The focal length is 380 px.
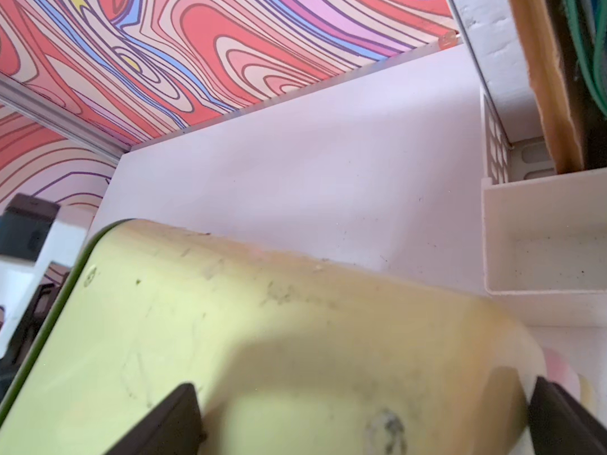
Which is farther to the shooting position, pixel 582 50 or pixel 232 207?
pixel 232 207

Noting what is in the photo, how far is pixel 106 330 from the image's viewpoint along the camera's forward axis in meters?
0.153

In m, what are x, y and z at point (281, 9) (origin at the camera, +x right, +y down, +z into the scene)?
(-0.026, -0.254, 0.464)

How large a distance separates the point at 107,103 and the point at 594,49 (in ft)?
2.645

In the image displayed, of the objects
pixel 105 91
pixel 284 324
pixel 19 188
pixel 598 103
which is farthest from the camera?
pixel 19 188

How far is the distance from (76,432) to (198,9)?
1.618 ft

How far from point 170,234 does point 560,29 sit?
16.7cm

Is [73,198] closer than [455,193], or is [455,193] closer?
[455,193]

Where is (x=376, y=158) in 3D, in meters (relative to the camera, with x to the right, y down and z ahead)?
(0.082, -0.072, 0.412)

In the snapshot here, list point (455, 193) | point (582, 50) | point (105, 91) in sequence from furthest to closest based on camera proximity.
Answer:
1. point (105, 91)
2. point (455, 193)
3. point (582, 50)

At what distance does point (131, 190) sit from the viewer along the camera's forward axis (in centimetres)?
76.5

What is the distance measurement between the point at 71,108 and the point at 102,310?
2.584 feet

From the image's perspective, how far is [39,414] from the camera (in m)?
0.162

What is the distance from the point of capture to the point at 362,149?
430mm

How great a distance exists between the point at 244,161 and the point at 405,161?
0.268 m

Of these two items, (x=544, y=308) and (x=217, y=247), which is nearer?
(x=217, y=247)

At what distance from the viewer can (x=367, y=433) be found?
7.7cm

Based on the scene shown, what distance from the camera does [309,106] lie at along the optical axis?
527 millimetres

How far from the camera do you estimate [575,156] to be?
18.3 centimetres

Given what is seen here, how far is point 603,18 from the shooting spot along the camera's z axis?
11.8 centimetres

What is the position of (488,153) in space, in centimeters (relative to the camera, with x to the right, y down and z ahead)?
(12.7, -4.7, 23.8)

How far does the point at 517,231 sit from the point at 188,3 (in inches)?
18.72

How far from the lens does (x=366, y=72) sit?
0.481 m
